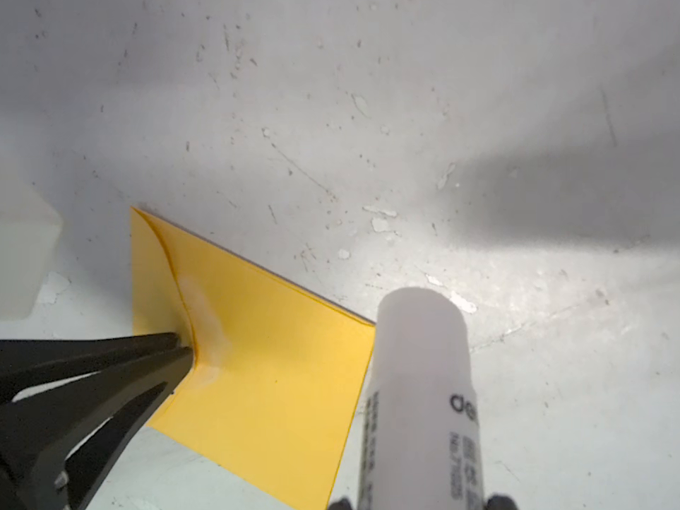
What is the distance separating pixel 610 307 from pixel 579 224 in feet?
0.09

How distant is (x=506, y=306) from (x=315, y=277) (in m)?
0.07

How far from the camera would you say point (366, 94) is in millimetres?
143

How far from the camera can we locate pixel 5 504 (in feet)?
0.46

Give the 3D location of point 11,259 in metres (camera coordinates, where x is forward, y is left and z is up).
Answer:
(0.113, 0.068, -0.001)

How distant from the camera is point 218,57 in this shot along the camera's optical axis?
16.3 centimetres

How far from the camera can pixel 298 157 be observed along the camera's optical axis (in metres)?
0.16

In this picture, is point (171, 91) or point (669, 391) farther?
point (171, 91)

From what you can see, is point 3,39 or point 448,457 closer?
point 448,457

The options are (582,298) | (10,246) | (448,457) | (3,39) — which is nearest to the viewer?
(448,457)

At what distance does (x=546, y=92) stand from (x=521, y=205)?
30mm

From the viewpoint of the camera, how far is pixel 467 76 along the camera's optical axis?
128 millimetres

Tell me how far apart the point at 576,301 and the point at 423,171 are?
6.0 cm

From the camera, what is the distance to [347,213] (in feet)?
0.53

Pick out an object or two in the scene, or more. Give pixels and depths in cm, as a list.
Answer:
- glue stick [422, 400]: 9.1 cm
- envelope [267, 400]: 21.3 cm

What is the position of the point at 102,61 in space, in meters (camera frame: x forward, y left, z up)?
(0.187, 0.082, 0.065)

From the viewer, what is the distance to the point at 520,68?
4.74 inches

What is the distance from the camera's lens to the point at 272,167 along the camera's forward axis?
0.17 metres
